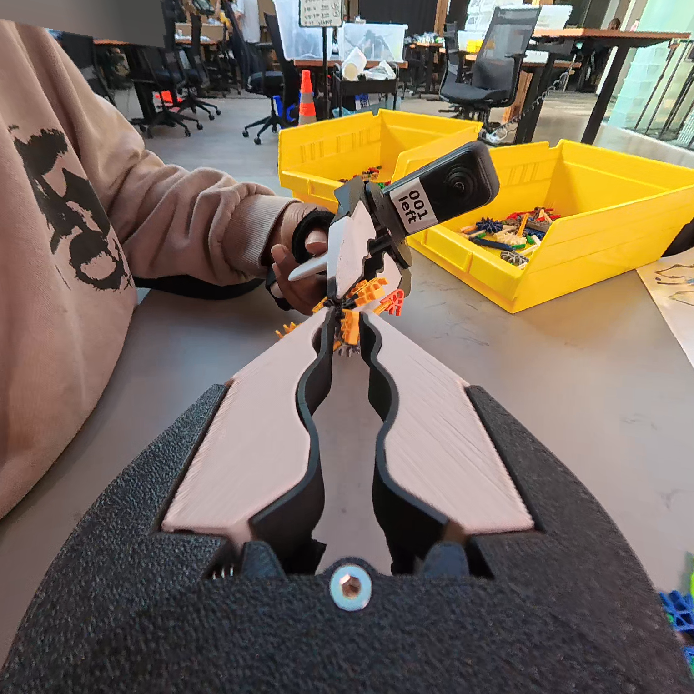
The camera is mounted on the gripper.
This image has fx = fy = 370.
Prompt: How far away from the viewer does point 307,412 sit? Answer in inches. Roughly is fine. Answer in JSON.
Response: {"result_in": 3}

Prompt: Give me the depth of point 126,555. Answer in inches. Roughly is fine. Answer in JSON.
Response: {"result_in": 2}

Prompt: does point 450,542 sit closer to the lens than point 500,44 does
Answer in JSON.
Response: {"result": true}

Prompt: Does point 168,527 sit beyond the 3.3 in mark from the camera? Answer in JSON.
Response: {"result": false}

